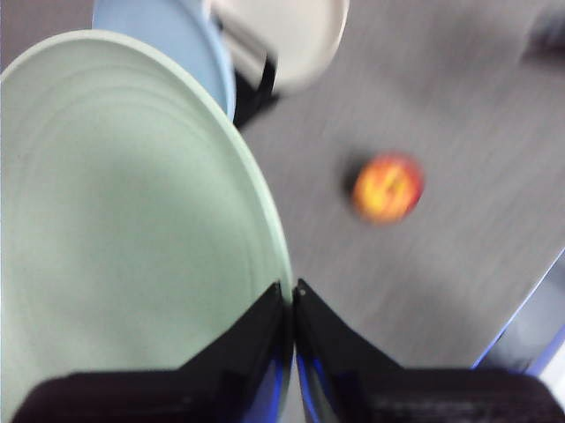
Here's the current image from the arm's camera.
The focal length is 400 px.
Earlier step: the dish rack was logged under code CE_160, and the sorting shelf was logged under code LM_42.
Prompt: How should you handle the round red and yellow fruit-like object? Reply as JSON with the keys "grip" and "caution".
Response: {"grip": "close the fingers gently around its sides", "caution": "avoid squeezing hard, and set it down softly so it doesn't roll or bruise"}

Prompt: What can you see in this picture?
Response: A large pale green plate is at the gripper's fingers, with a blue dish, a whitish dish and a round red and yellow fruit-like object on a grey surface beyond it.

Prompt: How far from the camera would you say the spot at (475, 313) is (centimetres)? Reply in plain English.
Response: I'd say 43.6 centimetres.

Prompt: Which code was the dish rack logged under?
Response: The dish rack was logged under code CE_160.

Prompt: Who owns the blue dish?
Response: Can't tell from the photo.

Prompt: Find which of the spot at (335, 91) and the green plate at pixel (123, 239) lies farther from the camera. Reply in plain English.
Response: The spot at (335, 91) sits farther back.

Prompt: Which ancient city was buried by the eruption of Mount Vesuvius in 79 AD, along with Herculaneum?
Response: Pompeii was buried by that eruption.

